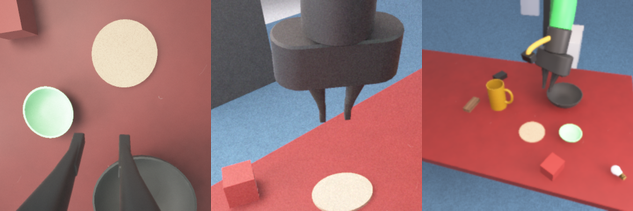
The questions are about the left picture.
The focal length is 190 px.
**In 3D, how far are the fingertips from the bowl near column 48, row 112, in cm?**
Approx. 20.5 cm.

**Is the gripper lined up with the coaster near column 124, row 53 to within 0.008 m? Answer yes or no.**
No.

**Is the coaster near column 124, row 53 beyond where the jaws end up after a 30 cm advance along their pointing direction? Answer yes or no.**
No.

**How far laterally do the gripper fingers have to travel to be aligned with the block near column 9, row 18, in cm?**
Left 13.5 cm.

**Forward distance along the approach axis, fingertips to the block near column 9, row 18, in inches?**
Approx. 6.7 in.

